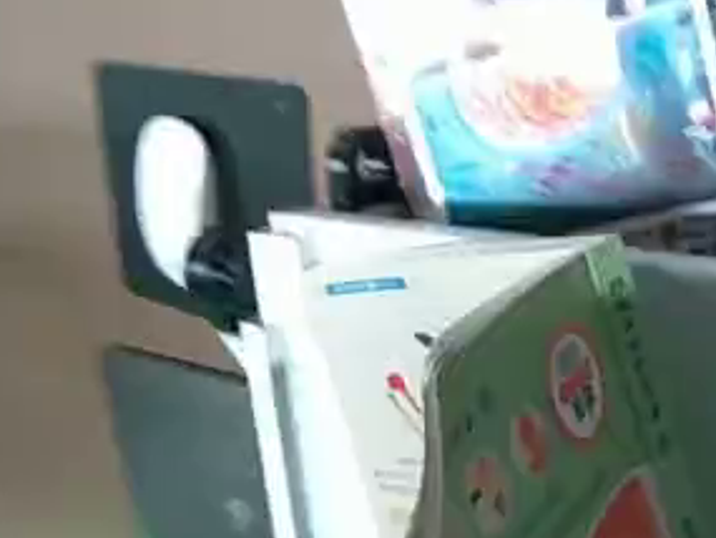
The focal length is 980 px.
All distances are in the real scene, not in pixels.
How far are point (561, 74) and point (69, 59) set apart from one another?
1.374 ft

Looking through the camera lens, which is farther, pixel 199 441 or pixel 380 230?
pixel 199 441

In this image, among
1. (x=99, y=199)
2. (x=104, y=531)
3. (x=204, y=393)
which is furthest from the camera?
(x=104, y=531)

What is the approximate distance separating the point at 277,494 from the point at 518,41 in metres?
0.224

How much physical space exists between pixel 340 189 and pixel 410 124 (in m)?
0.069

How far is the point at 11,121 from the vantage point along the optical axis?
0.790 meters

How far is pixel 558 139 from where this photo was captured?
409 mm

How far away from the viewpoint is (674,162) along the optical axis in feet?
1.259

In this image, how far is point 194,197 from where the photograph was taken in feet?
2.005

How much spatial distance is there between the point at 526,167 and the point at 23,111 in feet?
1.573

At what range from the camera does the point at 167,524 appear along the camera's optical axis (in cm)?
76.7

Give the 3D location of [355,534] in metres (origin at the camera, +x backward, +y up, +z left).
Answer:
(-0.410, -0.112, 0.001)

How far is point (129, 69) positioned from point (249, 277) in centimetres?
30.0

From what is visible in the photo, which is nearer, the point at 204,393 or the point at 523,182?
the point at 523,182

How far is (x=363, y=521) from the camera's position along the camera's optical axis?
404 mm

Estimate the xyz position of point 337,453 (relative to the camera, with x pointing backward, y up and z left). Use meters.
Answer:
(-0.406, -0.077, 0.008)

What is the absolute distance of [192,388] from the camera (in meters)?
0.691

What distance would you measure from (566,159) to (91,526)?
635mm

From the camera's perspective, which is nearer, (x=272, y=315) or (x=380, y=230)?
(x=380, y=230)

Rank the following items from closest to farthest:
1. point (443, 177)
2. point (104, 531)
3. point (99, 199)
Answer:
point (443, 177), point (99, 199), point (104, 531)

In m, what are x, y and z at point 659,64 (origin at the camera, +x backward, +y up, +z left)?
(-0.378, 0.082, -0.120)

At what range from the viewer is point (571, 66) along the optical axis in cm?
39.9

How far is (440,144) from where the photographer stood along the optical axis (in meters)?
0.436
